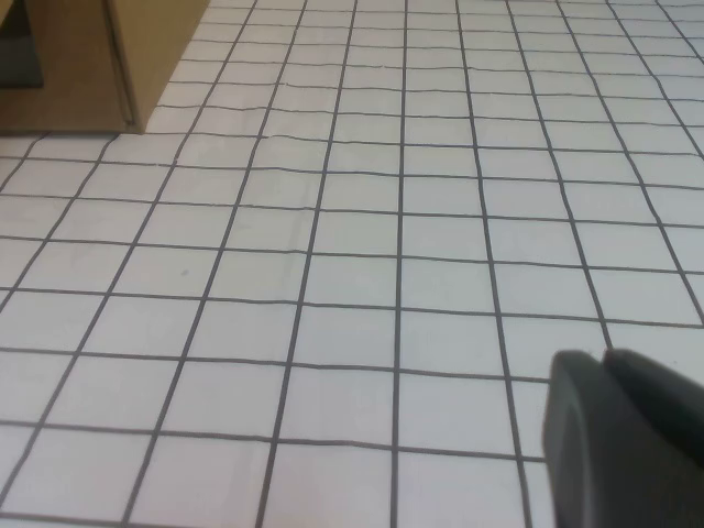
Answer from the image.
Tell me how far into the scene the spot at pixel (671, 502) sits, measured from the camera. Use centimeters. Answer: It's roughly 7.6 cm from the lens.
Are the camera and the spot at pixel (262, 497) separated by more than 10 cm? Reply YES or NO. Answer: YES
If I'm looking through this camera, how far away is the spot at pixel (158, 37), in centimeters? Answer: Roughly 46.0 cm.
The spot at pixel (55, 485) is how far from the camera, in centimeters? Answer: Close to 24.6 cm.
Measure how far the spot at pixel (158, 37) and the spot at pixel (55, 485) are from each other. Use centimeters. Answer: approx 32.2 cm
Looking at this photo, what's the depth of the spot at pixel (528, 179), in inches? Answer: Approximately 15.5 in.
